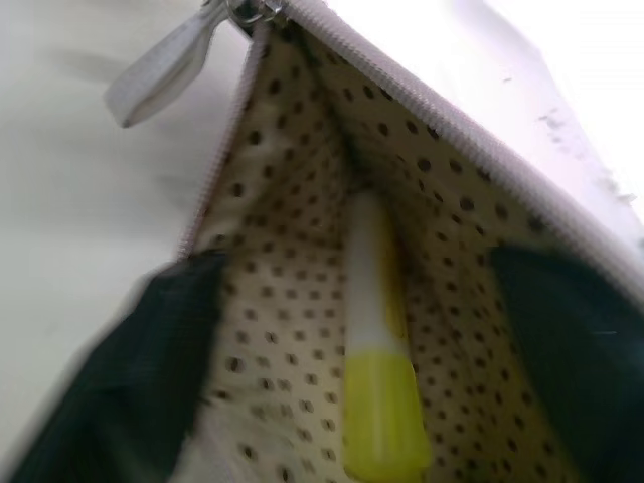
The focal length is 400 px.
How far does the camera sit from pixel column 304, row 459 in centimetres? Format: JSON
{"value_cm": 11.8}
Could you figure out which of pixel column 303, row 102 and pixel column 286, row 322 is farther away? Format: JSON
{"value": "pixel column 286, row 322"}
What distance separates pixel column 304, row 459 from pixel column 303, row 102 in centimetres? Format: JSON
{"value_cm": 10.3}
